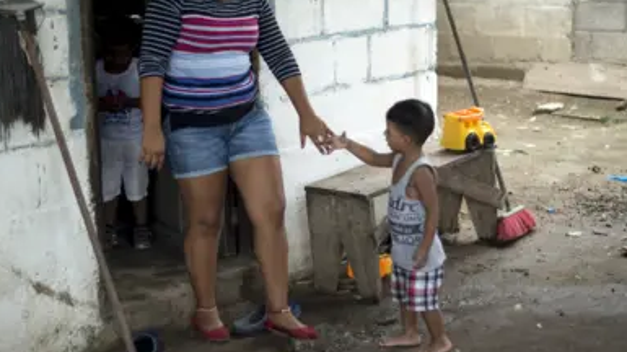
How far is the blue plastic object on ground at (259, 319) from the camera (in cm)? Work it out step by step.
Edges: (231, 330), (299, 304)
True span ≈ 30.2 cm
Span in the image = √((299 − 231)² + (330 − 304)²) = 73 px
Focal length ≈ 890 px
Depth = focal length × true span ÷ span in the image = 890 × 30.2 ÷ 73 = 368.2 cm
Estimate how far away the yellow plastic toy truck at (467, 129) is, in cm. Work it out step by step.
Edges: (439, 140), (495, 140)
True span ≈ 28.0 cm
Span in the image = 495 − 439 = 56 px
Depth = focal length × true span ÷ span in the image = 890 × 28.0 ÷ 56 = 445.0 cm
